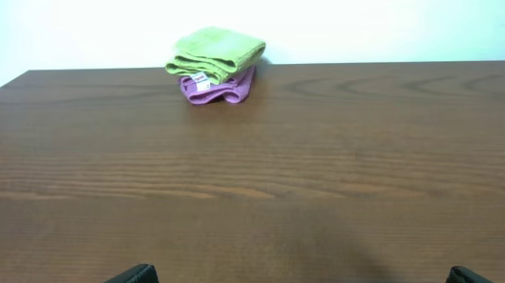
To line up with the mauve cloth located at column 233, row 90, the gripper should sidestep left.
In the camera's frame, moving the white tag located at column 199, row 77 to where the mauve cloth located at column 233, row 90 is takes 5 cm right, 2 cm down and 0 cm forward.
